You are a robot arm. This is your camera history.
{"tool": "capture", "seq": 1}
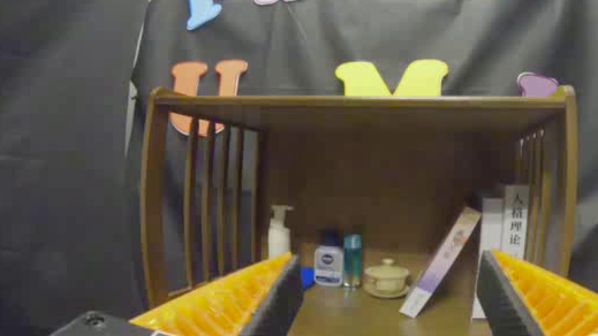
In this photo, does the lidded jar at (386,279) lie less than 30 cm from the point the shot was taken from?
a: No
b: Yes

a: No

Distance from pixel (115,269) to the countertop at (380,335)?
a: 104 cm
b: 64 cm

a: 104 cm

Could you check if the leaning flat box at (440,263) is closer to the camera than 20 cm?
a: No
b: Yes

a: No

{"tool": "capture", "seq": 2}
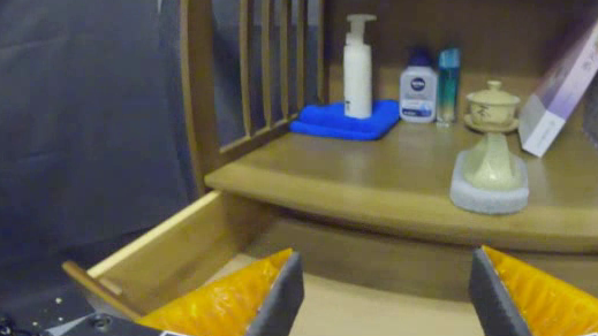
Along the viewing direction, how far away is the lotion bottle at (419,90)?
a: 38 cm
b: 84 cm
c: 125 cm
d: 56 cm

d: 56 cm

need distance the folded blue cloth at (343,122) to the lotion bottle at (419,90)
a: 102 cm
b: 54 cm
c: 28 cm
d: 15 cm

d: 15 cm

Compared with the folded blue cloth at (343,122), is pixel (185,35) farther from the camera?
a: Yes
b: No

b: No

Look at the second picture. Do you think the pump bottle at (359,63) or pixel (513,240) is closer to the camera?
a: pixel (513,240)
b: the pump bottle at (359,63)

a: pixel (513,240)

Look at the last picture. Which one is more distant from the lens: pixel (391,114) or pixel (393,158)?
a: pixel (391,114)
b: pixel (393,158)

a: pixel (391,114)

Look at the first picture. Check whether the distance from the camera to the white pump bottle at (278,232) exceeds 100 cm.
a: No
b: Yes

a: No

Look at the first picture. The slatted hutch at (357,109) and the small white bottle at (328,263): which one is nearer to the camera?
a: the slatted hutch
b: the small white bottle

a: the slatted hutch

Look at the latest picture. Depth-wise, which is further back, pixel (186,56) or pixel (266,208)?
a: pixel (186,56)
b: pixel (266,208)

b: pixel (266,208)

